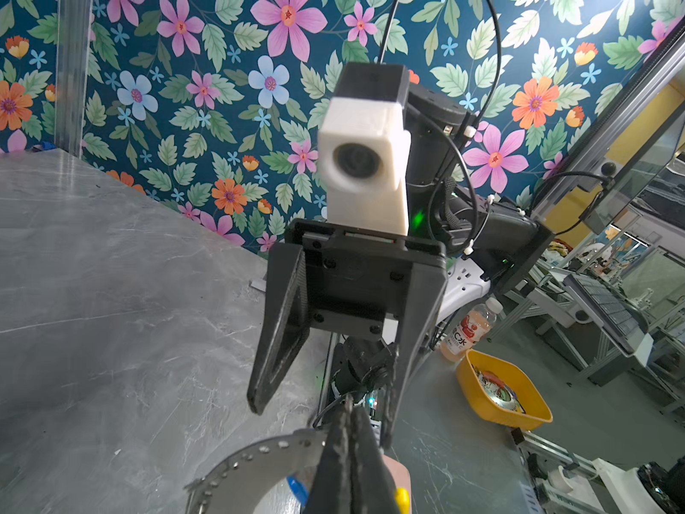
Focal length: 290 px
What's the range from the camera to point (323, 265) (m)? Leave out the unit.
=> 0.184
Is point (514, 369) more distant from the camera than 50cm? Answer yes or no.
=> yes
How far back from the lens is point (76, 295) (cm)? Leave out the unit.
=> 44.3
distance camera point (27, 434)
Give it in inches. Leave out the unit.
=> 12.3
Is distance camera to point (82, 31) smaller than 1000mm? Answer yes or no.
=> yes
